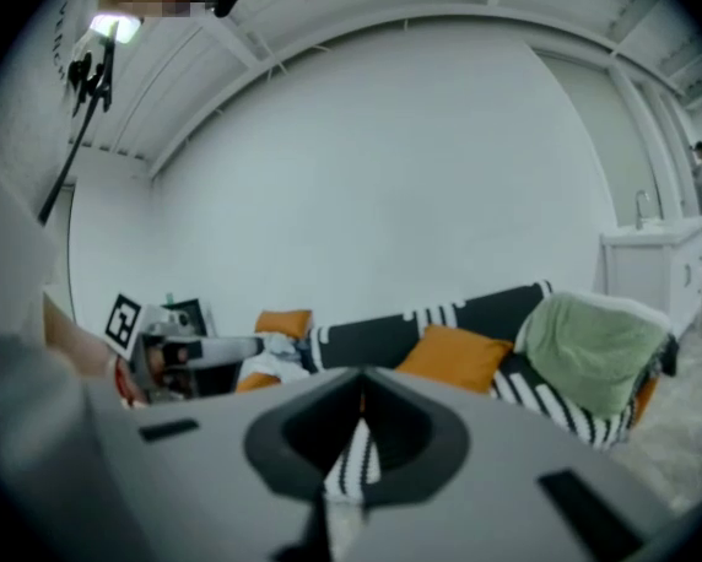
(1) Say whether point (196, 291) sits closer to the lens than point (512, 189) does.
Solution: No.
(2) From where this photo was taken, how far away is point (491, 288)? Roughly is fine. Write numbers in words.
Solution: Thirty-one inches.
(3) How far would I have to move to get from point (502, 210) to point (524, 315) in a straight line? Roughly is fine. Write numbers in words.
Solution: Twenty-one inches.
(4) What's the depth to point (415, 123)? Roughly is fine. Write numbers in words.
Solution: Thirty-one inches.
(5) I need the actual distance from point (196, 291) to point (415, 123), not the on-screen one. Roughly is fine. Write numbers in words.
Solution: Eighty-four inches.
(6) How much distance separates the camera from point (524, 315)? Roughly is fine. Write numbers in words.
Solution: Twenty-six inches.
